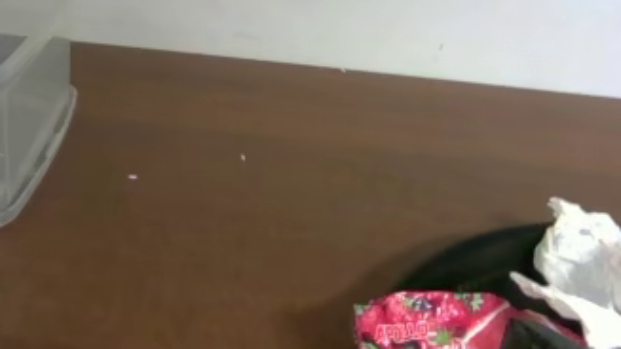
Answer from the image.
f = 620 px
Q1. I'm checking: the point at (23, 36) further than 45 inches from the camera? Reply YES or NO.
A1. NO

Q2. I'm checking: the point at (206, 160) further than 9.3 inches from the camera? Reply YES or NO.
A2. YES

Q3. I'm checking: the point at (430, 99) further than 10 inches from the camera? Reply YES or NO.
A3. YES

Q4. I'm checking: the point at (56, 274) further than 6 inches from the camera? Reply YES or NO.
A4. YES

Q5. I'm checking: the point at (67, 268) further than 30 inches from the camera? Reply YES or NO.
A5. NO

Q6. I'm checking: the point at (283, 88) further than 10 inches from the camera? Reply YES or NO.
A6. YES

